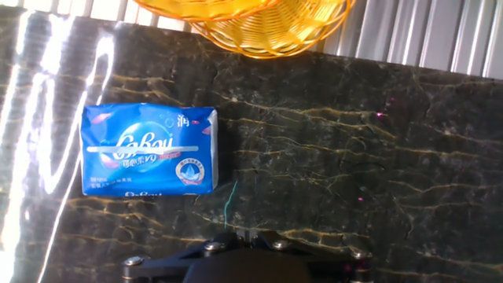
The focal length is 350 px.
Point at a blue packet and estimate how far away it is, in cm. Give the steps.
Pixel: (149, 141)
Edges: (82, 150), (216, 150)
Span in the image = 216 - 82 = 134 px
Physical span ≈ 14.1 cm
Distance from the camera = focal length · physical span / span in the image = 350 · 14.1 / 134 = 36.8 cm
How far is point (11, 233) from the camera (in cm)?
42.2
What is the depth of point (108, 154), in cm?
37.5
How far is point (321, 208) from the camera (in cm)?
42.8
